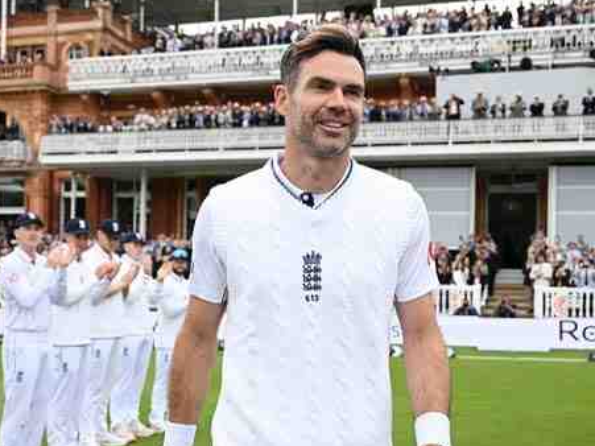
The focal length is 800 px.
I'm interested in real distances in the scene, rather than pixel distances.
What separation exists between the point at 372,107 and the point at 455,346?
12.6m

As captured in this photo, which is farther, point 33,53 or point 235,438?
point 33,53

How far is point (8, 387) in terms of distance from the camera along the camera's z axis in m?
7.88

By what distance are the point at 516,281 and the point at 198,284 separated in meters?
26.4

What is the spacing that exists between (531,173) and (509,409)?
20395 mm

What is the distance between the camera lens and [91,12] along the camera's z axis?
35801 mm

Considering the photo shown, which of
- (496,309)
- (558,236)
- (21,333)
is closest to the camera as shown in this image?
(21,333)

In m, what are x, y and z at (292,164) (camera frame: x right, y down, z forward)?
(-0.02, -0.21, 2.85)

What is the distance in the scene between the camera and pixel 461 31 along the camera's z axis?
98.7ft

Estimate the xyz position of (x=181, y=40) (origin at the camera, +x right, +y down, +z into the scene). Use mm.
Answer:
(-5048, -7961, 35231)

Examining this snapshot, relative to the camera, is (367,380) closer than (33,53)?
Yes

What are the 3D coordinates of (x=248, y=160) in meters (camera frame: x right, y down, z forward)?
(-1.85, -2.39, 30.73)

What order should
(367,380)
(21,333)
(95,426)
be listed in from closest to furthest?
(367,380)
(21,333)
(95,426)

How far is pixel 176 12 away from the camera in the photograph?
39.5 m

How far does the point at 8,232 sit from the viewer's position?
33597mm

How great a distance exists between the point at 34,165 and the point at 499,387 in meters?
26.2

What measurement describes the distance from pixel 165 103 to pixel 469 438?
27.5 meters

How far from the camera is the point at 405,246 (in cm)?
282

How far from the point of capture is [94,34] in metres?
35.7

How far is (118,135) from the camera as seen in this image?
31.9 meters

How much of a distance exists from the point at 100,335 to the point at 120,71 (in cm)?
2619

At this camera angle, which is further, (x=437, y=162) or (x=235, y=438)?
(x=437, y=162)

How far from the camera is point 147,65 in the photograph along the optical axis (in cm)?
3385
